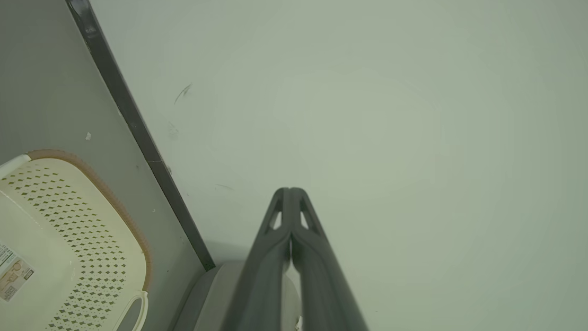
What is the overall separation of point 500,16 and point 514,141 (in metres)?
0.247

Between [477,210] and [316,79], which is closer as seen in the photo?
[316,79]

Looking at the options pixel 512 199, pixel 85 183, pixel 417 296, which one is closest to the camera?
pixel 85 183

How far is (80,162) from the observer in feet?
1.111

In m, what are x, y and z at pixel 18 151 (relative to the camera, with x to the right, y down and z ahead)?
(-0.425, -0.021, 0.385)

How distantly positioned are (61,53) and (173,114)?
0.727ft

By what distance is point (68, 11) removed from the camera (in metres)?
0.472

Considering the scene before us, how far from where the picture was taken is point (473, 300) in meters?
0.813

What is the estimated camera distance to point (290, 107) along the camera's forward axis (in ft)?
1.800

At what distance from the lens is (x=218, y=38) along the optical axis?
487mm

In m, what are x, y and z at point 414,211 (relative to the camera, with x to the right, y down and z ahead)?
(0.301, 0.116, 0.656)

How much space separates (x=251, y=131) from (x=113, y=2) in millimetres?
353

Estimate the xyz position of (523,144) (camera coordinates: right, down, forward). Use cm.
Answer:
(45.8, -4.2, 51.1)

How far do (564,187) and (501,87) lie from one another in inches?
11.70

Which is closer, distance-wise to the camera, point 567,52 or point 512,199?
point 567,52

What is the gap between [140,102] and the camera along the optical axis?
57.9cm

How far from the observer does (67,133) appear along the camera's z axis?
466mm

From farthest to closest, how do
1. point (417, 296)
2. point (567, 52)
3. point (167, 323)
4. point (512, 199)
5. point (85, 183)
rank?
point (417, 296)
point (167, 323)
point (512, 199)
point (567, 52)
point (85, 183)

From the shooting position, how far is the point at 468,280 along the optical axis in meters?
0.767

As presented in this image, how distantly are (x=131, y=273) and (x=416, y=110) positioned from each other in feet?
1.975

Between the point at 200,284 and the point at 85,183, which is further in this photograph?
the point at 200,284

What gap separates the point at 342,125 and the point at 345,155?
0.241 ft

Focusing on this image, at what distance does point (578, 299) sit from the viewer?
747mm
